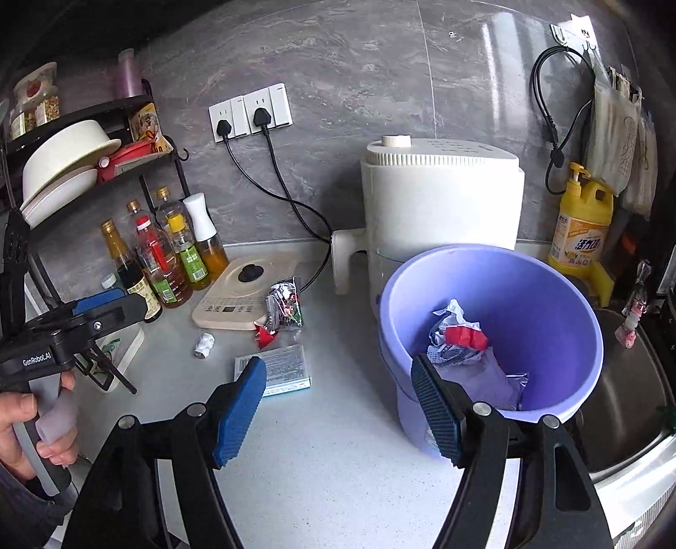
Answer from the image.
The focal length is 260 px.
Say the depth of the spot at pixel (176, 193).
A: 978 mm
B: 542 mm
B
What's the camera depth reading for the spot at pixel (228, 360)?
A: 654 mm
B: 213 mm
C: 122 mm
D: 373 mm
D
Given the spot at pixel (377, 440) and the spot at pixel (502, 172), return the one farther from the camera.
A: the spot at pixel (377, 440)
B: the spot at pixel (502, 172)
A
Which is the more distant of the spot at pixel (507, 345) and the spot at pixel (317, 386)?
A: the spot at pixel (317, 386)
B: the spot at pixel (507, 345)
A
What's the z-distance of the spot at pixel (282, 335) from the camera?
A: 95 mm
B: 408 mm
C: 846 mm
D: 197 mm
B
